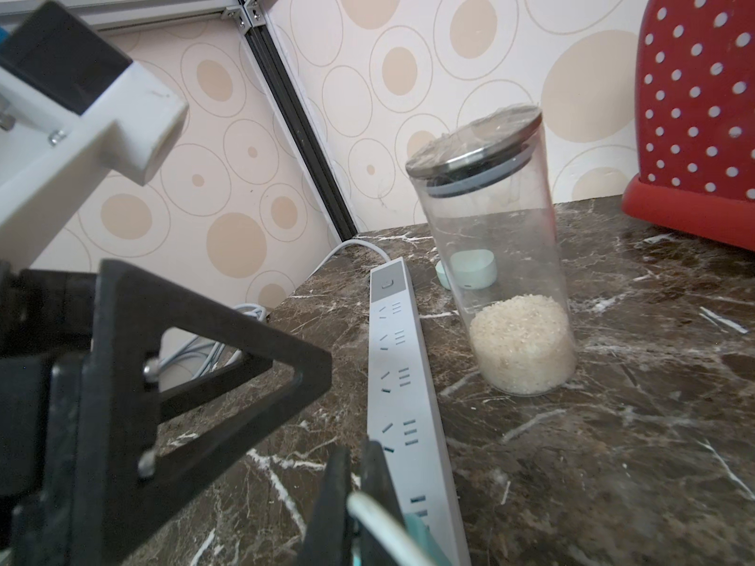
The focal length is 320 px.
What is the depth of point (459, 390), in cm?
23.4
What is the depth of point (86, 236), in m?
0.40
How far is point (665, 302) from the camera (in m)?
0.22
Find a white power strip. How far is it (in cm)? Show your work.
Location: (403, 413)
Edge pixels: (367, 425), (438, 410)
Apparent size = √((438 - 367)² + (425 - 410)²) = 73 px
Physical size ≈ 4.6 cm
Distance = focal length · physical size / apparent size = 320 · 4.6 / 73 = 20.2 cm
